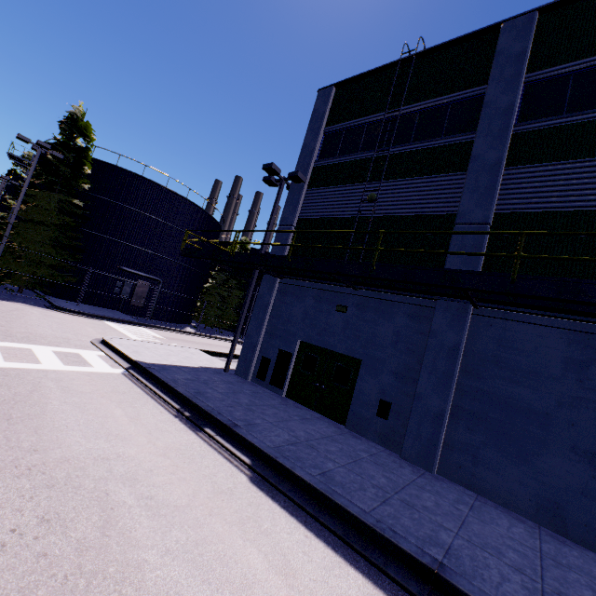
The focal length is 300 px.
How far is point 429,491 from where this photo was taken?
23.3ft

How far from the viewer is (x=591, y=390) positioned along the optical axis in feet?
22.9

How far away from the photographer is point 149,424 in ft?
23.1

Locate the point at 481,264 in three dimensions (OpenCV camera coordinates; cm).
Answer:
(552, -102, 894)

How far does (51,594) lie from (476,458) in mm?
8859

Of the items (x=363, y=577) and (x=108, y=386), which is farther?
(x=108, y=386)

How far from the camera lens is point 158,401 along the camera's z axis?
8609 mm

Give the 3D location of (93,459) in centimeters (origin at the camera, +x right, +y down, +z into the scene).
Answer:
(-353, 279, 514)

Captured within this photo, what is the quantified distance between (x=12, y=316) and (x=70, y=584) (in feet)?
52.1

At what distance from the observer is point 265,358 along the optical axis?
13273mm

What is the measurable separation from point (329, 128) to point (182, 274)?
21608mm

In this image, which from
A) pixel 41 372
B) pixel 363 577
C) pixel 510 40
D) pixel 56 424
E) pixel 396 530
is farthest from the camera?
pixel 510 40

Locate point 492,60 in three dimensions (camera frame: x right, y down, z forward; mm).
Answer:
(6796, -8327, 10430)

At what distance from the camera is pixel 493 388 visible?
8.09 m

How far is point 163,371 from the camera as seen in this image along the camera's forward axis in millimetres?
10992

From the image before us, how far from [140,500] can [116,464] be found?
1.07 m

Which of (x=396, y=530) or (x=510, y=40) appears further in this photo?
(x=510, y=40)

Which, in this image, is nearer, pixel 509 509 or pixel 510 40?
pixel 509 509

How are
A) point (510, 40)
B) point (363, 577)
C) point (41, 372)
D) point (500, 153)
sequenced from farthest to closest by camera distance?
point (510, 40) > point (500, 153) > point (41, 372) > point (363, 577)

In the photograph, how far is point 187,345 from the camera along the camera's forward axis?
2025cm

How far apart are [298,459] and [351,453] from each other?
199 centimetres

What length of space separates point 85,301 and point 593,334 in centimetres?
3080

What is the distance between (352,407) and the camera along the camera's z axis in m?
10.3
